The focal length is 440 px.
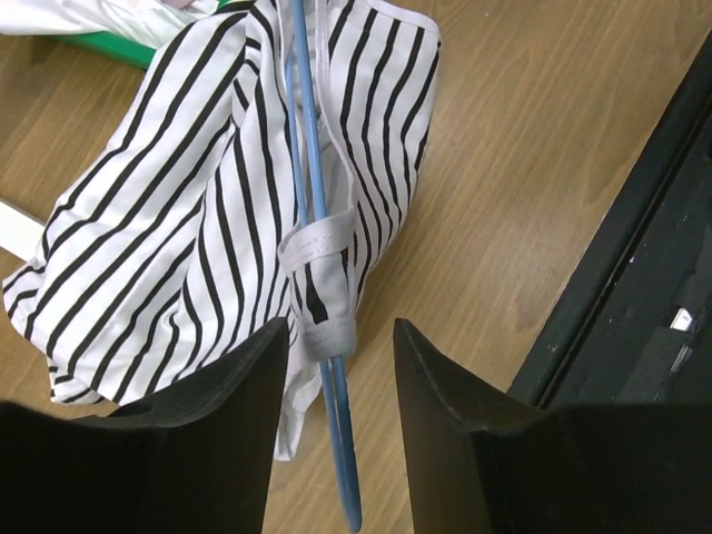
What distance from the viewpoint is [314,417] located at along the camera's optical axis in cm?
32.6

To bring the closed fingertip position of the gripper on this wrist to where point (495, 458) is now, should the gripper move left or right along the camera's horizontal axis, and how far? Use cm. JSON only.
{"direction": "right", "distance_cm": 2.1}

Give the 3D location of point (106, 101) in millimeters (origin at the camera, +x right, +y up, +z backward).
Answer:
(-209, 141, -357)

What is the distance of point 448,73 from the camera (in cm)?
34.1

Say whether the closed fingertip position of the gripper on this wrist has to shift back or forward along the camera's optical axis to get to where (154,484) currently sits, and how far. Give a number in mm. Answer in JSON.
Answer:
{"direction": "back", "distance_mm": 94}

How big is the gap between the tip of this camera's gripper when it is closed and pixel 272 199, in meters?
0.160

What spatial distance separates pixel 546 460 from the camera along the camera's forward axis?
3.4 cm

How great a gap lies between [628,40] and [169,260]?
0.387 meters

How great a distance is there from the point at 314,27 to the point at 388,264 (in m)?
0.170

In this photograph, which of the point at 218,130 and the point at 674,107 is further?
the point at 674,107

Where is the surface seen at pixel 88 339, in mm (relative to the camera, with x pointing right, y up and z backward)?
(-182, -45, -290)

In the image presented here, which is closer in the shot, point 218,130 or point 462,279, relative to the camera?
point 218,130

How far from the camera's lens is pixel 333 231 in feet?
0.547

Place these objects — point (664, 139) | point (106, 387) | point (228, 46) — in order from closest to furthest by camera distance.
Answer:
point (228, 46) → point (106, 387) → point (664, 139)

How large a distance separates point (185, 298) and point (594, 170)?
31.9 centimetres

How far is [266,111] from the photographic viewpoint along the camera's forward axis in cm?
27.1

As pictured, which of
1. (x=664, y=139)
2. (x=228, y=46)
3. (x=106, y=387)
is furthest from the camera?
(x=664, y=139)

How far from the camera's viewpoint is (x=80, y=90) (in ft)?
1.177

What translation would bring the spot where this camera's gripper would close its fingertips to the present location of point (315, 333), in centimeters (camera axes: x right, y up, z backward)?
(-1.0, -0.4, -1.6)

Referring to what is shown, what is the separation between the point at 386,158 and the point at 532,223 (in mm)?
124

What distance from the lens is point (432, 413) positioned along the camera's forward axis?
0.229 ft

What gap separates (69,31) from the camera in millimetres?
284

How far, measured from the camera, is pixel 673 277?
0.320m

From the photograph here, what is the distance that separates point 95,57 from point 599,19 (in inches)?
16.15

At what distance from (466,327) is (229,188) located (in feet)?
0.640

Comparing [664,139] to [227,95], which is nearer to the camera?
[227,95]

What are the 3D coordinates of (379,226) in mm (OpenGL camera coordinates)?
(13, 29, -276)
